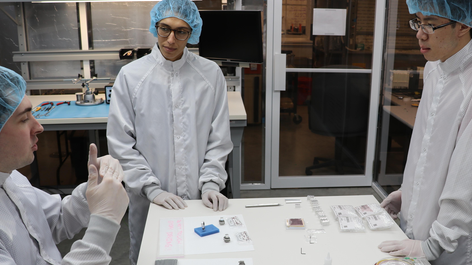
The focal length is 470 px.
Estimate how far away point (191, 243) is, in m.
1.712
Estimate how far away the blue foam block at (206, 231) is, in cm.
176.6
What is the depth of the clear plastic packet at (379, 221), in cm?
185.3
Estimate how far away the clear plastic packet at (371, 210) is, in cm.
195.0
